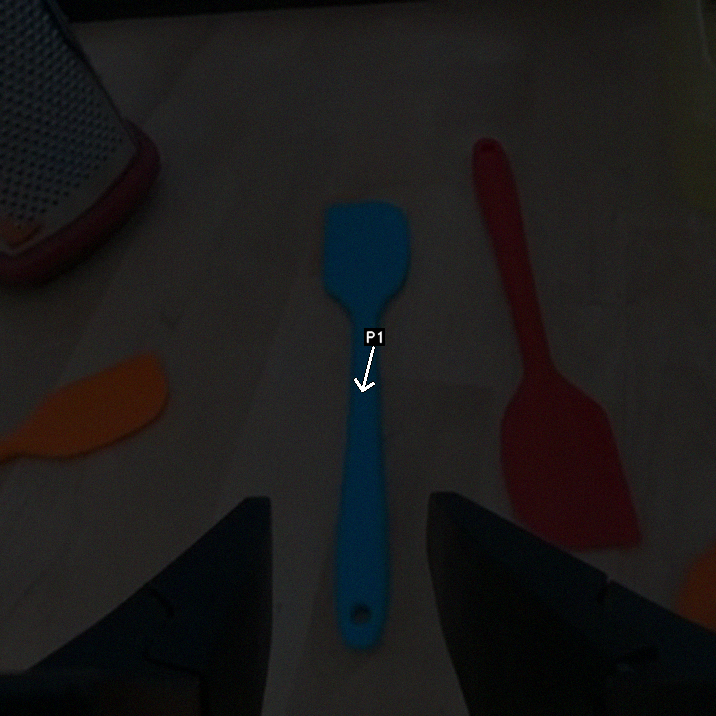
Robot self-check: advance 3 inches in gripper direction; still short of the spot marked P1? yes
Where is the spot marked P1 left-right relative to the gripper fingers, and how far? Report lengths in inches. right by 0.9 inches
